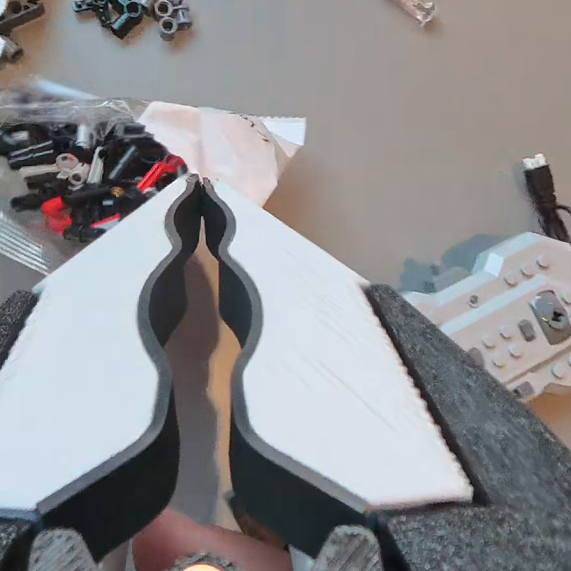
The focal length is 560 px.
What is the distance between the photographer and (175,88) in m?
0.24

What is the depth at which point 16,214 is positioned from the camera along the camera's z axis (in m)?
0.21

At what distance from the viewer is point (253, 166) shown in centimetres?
17.5

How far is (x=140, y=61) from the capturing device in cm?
23.6

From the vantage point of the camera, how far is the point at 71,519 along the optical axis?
0.208 feet

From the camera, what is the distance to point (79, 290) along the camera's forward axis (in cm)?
9.3

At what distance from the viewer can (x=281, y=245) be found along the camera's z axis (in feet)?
0.36

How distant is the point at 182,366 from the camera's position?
23.8 cm

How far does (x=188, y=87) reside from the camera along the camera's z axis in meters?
0.24
